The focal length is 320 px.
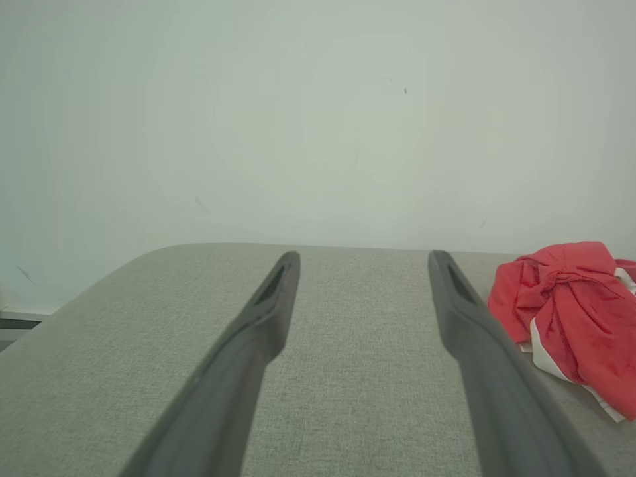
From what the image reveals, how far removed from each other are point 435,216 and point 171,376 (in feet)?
1.726

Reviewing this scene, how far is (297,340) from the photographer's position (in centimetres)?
30.1

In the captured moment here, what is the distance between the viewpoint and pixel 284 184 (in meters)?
0.649

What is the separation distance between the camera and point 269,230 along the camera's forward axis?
688 millimetres

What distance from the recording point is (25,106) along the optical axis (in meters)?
0.670

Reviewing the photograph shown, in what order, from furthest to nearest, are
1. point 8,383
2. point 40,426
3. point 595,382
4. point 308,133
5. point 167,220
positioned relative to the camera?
point 167,220 > point 308,133 > point 8,383 > point 40,426 > point 595,382

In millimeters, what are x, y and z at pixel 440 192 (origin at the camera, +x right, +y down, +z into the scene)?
(241, -91, 608)

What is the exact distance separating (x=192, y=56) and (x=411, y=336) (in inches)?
23.37

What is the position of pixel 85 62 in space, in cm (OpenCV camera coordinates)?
(-41.5, -31.6, 62.4)

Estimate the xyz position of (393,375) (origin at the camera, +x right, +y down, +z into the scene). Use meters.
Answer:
(0.062, 0.115, 0.255)

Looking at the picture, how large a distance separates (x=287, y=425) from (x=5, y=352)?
31.6 cm

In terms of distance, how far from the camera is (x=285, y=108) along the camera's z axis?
60.0 cm

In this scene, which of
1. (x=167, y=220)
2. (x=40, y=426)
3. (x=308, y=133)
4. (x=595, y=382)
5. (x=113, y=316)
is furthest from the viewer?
(x=167, y=220)

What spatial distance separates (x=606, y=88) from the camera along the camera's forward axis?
50.3 cm

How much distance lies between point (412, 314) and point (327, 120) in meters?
0.409

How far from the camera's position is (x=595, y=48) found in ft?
1.598

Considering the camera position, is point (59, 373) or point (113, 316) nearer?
point (59, 373)

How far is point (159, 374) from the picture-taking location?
281 mm

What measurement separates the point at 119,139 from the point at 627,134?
0.963 metres

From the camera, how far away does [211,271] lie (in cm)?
45.3

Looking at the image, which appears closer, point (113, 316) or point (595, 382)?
point (595, 382)

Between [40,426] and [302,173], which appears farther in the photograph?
[302,173]

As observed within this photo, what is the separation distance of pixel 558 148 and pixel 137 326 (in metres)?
0.714
